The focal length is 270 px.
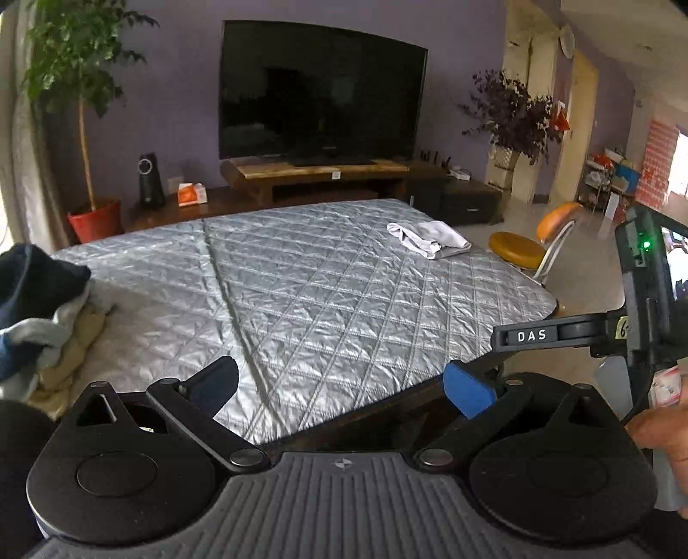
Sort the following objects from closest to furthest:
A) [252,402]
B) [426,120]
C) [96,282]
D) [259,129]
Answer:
[252,402] < [96,282] < [259,129] < [426,120]

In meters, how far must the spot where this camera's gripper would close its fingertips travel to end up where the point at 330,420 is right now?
0.21

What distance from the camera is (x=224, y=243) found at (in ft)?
2.16

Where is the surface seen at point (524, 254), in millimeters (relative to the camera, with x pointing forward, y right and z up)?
(914, 700, 129)

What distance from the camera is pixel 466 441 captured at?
0.06 metres

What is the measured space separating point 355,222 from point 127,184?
3.478 ft

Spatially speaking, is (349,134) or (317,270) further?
(349,134)

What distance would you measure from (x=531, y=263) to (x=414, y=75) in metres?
1.03

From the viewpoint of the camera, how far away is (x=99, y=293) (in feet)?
1.50

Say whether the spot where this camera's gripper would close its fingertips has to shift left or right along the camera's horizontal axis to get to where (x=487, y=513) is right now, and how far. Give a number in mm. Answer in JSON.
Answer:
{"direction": "right", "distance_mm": 30}

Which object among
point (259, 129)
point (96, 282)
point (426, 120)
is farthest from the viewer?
point (426, 120)

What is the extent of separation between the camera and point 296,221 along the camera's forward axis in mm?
785

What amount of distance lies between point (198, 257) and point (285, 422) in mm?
455

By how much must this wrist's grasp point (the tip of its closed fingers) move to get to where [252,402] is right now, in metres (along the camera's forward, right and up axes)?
(0.186, -0.101, -0.100)

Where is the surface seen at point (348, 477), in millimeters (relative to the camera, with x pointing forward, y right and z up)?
(53, 2, -41)

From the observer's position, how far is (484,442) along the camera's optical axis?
60 millimetres

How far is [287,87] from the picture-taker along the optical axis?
36.68 inches

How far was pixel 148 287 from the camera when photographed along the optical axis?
494 mm

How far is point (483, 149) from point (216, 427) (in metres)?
2.28

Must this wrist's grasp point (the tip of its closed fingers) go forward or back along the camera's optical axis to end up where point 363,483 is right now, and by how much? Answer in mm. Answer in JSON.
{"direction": "back", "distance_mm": 79}

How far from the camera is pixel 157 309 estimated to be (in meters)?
0.44

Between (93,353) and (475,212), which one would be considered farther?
(475,212)

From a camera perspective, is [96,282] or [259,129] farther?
[259,129]

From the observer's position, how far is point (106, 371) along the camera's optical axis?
316mm

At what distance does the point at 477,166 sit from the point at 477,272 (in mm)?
1633

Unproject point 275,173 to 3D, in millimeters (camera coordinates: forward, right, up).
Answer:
(1024, -237, 444)

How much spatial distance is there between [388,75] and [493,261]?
1.00 m
